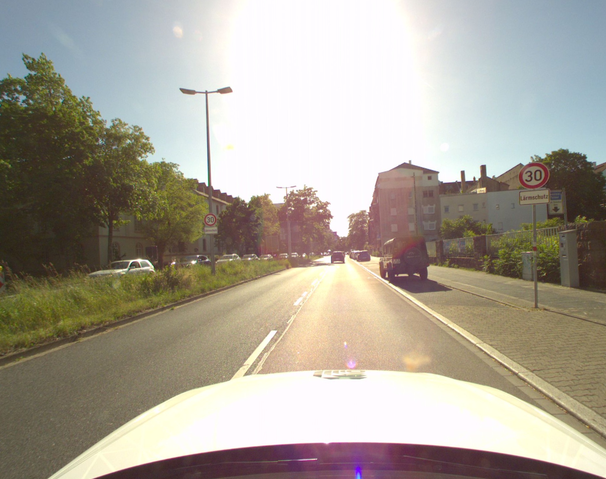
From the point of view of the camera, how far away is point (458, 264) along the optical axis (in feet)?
62.2

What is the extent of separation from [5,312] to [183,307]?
381 centimetres

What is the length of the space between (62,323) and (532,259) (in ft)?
44.8

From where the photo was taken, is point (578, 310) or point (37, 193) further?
point (37, 193)

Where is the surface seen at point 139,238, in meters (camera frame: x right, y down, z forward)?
(-22.25, -0.13, 46.94)

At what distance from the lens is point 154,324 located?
7.38m

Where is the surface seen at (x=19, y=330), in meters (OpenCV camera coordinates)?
(-4.66, 1.51, 5.80)

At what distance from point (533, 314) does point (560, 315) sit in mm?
474

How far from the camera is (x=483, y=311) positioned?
22.3 feet

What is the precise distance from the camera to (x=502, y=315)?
243 inches

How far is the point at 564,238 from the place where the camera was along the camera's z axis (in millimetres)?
8949

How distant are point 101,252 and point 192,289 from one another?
35309mm

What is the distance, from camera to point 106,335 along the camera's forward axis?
6498 millimetres

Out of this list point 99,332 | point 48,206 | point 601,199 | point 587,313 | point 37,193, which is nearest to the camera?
point 587,313

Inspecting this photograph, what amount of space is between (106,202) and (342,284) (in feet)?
85.5

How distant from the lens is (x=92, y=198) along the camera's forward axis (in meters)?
28.1

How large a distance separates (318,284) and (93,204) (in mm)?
24872

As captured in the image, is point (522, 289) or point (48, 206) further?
point (48, 206)

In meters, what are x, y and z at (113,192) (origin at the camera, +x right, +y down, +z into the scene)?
(-14.90, -3.68, 27.33)

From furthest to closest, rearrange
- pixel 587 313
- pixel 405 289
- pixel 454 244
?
pixel 454 244 → pixel 405 289 → pixel 587 313

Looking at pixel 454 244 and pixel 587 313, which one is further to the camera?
pixel 454 244

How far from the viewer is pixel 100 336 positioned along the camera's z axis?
6564 mm

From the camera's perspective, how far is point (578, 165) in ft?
200
